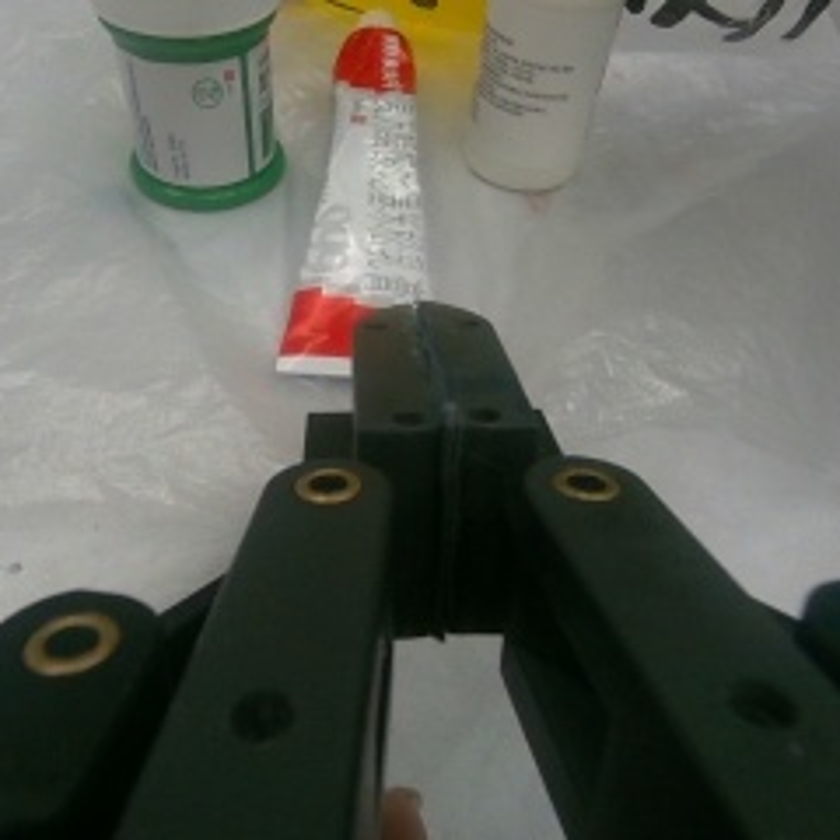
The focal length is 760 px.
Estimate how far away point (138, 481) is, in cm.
13.7
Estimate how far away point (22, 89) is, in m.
0.21
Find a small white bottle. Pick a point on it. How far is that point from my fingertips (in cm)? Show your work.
Where the fingertips would meet: pixel (409, 387), depth ≈ 10.8 cm
Small white bottle: pixel (547, 40), depth ≈ 17.4 cm
Forward = object depth − fingertip depth = 17.4 − 10.8 = 6.6 cm
Right of the fingertips ≈ 3.5 cm
Down from the fingertips ≈ -8.3 cm
Straight-line distance = √(forward² + right² + down²) = √(6.6² + 3.5² + (-8.3)²) = 11.2 cm
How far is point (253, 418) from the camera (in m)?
0.15
